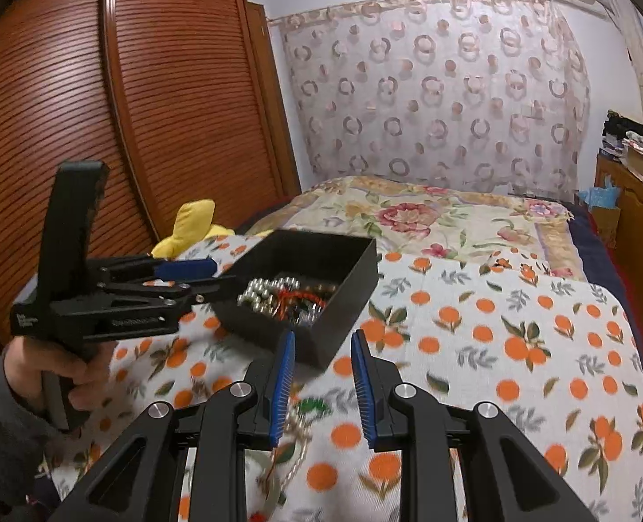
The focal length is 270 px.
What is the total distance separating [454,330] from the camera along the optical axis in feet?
0.727

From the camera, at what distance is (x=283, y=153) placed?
4.753 ft

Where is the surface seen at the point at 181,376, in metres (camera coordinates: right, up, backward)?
(-0.139, -0.114, -0.228)

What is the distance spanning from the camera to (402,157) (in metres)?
1.911

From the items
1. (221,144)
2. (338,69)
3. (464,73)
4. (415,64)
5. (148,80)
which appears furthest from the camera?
(338,69)

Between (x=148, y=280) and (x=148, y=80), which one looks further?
(x=148, y=80)

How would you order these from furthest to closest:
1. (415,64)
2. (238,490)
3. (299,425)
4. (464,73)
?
(415,64), (464,73), (299,425), (238,490)

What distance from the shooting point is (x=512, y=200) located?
1.048m

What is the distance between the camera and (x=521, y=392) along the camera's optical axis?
151mm

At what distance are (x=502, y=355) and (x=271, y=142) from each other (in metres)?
1.324

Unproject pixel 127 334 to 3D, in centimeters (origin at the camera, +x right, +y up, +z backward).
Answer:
(-10.8, -4.0, -11.9)

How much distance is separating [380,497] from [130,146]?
0.994m

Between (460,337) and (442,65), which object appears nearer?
(460,337)

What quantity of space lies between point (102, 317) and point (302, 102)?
233.5 centimetres

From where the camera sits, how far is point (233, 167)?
1090mm

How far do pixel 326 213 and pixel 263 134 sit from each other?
527 mm

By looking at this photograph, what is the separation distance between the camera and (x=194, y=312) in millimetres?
313

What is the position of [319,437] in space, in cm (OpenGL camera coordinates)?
(-0.1, -12.5, -16.5)

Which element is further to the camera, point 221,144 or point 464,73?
point 464,73

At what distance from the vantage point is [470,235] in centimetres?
87.8

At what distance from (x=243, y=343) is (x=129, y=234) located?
2.552 ft

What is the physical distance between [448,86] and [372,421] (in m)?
2.054

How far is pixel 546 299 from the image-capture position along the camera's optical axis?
8.59 inches
